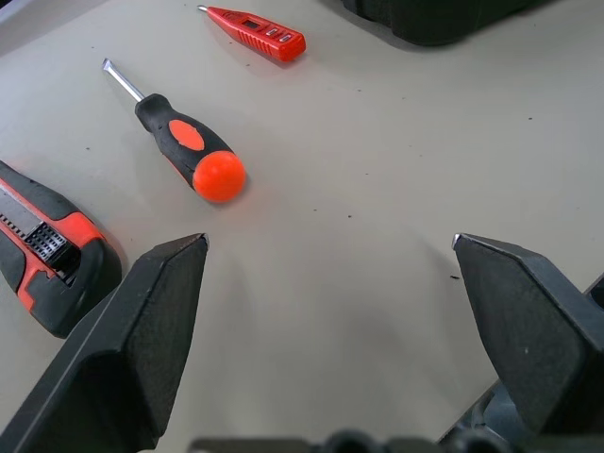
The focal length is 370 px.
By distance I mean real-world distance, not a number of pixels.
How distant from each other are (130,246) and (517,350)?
13.9 centimetres

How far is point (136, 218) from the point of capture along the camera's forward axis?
160mm

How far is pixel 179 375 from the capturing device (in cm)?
7.8

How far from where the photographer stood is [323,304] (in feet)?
0.385

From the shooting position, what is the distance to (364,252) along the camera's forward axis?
4.94 inches

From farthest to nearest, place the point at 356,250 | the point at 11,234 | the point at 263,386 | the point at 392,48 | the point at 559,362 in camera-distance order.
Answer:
the point at 392,48
the point at 11,234
the point at 356,250
the point at 263,386
the point at 559,362

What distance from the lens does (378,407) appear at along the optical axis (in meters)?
0.099

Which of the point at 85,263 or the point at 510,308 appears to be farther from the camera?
the point at 85,263

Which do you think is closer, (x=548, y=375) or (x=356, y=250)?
(x=548, y=375)

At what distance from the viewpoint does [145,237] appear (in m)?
0.153

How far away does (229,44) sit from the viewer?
0.738 ft

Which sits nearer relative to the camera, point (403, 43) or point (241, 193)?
point (241, 193)

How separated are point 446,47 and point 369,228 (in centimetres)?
11.3

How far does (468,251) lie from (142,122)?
15.6cm

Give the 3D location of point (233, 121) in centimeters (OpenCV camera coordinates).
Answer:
(-3.4, -5.1, 18.3)

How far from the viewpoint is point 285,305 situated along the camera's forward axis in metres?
0.119

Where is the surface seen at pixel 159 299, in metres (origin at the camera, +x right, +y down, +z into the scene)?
(-0.026, 0.014, 0.069)

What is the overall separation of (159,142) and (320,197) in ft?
0.254

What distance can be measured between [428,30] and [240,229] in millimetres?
132

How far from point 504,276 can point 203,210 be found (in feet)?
0.371

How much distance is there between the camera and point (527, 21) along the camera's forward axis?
0.593 feet

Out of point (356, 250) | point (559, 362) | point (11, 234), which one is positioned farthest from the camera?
point (11, 234)

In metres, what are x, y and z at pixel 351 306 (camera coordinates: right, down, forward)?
(0.015, 0.025, 0.115)
